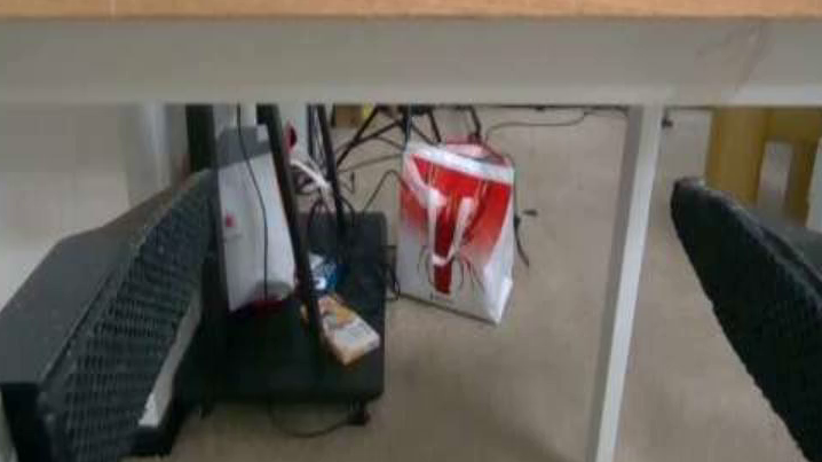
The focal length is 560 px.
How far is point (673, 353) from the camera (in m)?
1.319
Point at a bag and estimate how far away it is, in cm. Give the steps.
Pixel: (455, 261)
Opposite edges: (398, 228), (512, 234)
Span in the image = sqrt((512 - 398)^2 + (234 - 228)^2) = 114 px
Actual span ≈ 29.3 cm
Depth = focal length * actual span / span in the image = 560 * 29.3 / 114 = 143.9 cm
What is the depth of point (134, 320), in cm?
8.5
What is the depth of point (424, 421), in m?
1.147
